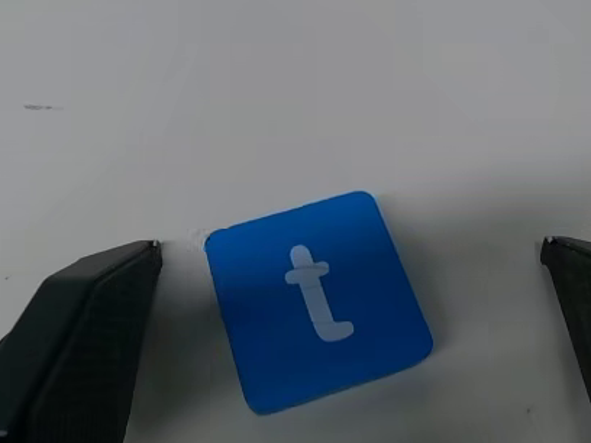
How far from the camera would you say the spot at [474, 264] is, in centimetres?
10.4 centimetres

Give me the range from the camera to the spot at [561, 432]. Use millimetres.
92 millimetres

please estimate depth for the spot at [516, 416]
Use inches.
3.7 inches

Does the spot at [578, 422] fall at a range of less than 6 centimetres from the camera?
no

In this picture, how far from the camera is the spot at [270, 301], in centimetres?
9.5 centimetres

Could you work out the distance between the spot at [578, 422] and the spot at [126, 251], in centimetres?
7.6 centimetres

